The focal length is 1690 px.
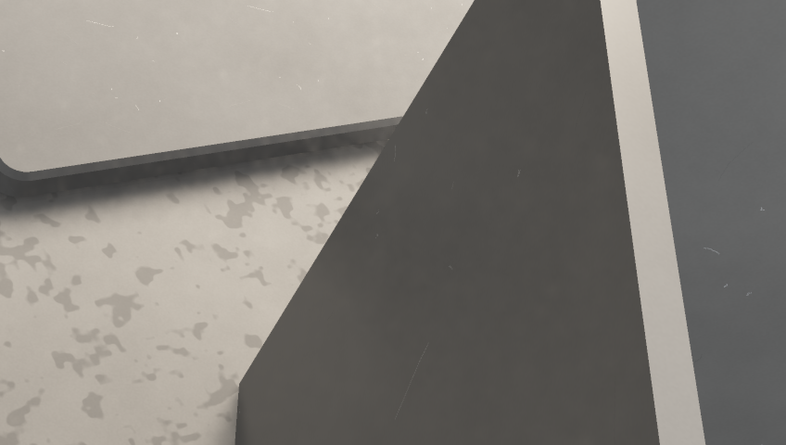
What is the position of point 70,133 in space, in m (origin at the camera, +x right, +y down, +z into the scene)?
(-0.104, -0.029, 0.544)

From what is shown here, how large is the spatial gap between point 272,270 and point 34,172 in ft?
0.28

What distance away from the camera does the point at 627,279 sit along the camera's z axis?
11.42 inches

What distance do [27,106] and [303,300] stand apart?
12.7 centimetres

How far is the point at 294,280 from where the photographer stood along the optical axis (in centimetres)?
56.0

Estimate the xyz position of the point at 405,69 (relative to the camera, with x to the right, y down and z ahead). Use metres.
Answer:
(0.005, -0.058, 0.635)

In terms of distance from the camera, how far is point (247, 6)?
620 mm

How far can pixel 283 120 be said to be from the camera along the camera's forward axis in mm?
589

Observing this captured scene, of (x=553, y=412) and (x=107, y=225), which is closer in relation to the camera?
(x=553, y=412)

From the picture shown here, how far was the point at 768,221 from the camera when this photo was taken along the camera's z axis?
0.46 metres

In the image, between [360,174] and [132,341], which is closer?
[132,341]

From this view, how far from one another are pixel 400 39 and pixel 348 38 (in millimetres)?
24

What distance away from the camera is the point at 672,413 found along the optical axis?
0.884 feet

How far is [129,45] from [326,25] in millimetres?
84

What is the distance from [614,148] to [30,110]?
0.28m

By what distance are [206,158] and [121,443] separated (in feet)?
0.38

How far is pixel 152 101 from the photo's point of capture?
0.57 m

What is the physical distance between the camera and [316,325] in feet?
1.51

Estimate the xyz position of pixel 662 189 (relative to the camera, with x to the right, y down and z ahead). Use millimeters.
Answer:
(49, -6, 305)

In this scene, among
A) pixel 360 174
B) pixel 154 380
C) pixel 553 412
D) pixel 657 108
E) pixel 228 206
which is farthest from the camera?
pixel 360 174

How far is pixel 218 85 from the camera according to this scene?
587 mm

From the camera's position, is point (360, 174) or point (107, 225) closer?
point (107, 225)

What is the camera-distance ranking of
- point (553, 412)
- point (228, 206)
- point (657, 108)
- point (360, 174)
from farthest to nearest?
point (360, 174) → point (228, 206) → point (657, 108) → point (553, 412)
